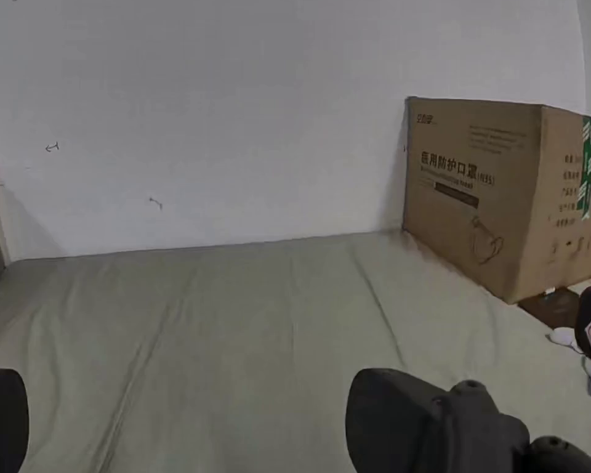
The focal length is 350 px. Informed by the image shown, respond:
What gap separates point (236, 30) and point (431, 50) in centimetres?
74.0

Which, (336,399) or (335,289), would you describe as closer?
(336,399)

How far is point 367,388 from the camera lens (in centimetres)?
10.5

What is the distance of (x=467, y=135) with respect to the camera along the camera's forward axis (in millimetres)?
967

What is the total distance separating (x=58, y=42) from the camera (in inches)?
31.43

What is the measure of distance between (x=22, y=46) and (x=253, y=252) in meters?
1.032

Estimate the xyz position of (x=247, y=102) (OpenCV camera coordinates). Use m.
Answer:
(-0.136, -0.425, 1.057)

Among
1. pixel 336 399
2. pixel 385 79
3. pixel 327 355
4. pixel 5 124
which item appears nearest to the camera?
pixel 336 399

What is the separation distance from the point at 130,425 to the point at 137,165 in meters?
0.818

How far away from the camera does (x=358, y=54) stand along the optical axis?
3.630ft

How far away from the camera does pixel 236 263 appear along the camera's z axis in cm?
103.1

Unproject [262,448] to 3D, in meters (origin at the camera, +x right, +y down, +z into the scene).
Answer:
(-0.028, 0.305, 0.452)

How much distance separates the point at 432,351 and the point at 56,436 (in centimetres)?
69.4

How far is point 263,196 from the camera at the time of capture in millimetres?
1177

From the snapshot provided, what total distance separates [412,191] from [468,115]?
1.311 feet

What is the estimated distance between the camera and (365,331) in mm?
745

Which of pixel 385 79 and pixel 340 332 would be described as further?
pixel 385 79

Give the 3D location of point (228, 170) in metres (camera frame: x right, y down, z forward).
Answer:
(-0.215, -0.214, 1.112)

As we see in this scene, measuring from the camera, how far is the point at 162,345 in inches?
25.56

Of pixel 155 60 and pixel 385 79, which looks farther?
pixel 385 79

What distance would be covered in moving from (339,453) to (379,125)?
1057mm

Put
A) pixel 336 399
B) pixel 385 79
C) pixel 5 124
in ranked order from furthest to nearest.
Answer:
1. pixel 385 79
2. pixel 5 124
3. pixel 336 399

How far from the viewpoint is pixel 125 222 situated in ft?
3.483
